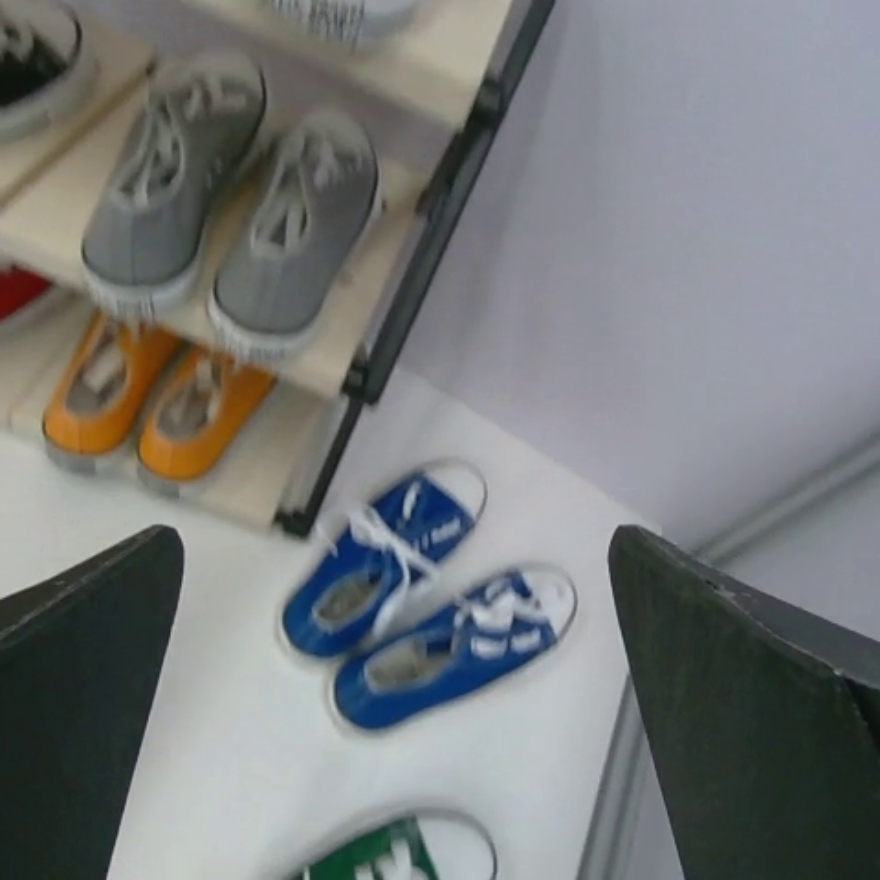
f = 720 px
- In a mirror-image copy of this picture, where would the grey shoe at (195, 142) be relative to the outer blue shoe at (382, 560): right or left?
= right
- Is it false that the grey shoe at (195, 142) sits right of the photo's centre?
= yes
